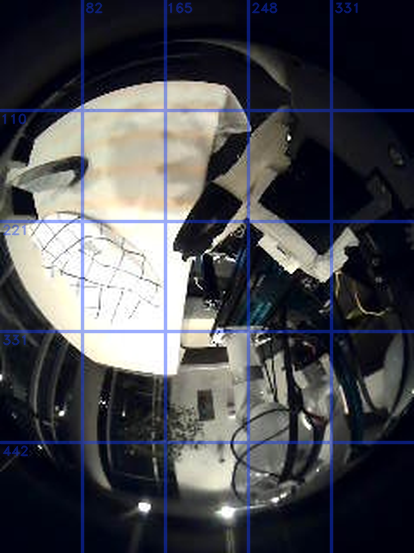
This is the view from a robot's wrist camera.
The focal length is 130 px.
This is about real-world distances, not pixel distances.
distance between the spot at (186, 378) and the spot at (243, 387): 313.1 cm
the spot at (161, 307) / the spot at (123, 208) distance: 31.9 cm
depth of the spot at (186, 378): 255.9 cm
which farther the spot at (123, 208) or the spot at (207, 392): the spot at (207, 392)
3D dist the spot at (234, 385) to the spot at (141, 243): 46.9 cm
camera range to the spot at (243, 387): 28.6 cm
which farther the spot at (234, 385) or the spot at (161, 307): the spot at (161, 307)
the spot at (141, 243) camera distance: 28.4 cm
